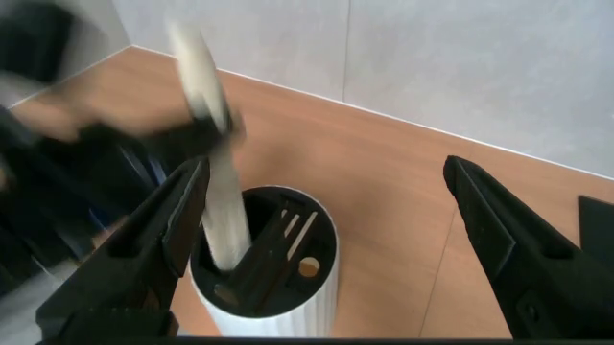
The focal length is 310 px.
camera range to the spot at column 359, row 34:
0.663 metres.
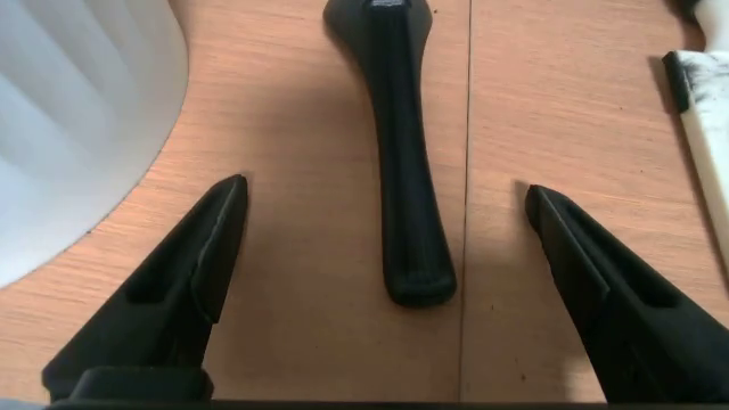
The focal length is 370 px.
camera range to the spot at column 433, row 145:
0.171 metres.
